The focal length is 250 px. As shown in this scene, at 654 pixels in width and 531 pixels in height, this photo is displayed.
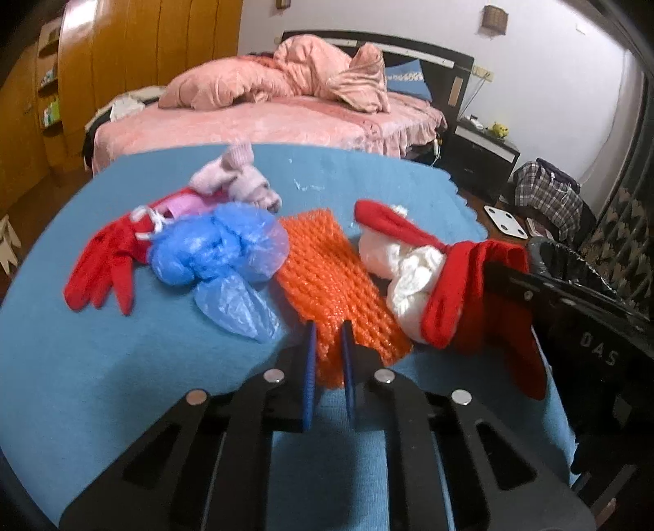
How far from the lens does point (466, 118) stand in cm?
141.8

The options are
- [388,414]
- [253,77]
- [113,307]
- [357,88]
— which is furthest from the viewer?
[357,88]

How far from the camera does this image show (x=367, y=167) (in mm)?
324

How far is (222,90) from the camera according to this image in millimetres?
642

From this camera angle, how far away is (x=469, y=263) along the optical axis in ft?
0.43

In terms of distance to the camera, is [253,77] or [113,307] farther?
[253,77]

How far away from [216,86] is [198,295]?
33.94 inches

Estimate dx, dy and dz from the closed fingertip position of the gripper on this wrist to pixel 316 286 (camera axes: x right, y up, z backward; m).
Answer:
(-0.007, 0.024, -0.018)

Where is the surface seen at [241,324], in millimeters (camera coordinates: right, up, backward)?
(-49, -31, -132)

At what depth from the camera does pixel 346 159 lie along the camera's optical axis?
33.2 centimetres

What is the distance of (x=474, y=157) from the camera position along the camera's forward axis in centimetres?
139.8

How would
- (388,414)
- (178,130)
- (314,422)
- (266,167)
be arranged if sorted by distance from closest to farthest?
(388,414)
(314,422)
(266,167)
(178,130)

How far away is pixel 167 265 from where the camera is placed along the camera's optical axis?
0.13 meters

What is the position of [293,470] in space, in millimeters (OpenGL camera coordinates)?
(-17, -97, -91)

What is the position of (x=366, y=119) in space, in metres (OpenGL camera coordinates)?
(0.138, 0.551, -0.803)

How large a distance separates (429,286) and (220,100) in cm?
90.9

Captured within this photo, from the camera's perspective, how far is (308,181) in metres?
0.27

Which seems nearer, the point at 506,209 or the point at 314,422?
the point at 314,422

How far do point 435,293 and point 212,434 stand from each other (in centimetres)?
12.2

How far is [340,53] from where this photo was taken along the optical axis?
910mm

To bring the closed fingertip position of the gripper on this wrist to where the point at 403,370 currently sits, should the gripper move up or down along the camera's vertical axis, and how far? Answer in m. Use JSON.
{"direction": "down", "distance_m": 0.026}

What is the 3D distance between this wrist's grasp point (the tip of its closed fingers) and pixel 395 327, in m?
0.04

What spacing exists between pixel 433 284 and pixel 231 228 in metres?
0.13

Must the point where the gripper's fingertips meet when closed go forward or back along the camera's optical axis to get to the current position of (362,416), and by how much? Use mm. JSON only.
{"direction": "back", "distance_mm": 66}

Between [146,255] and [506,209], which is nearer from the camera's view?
[146,255]

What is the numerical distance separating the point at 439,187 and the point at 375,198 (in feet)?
0.42

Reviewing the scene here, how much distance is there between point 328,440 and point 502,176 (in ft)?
6.13
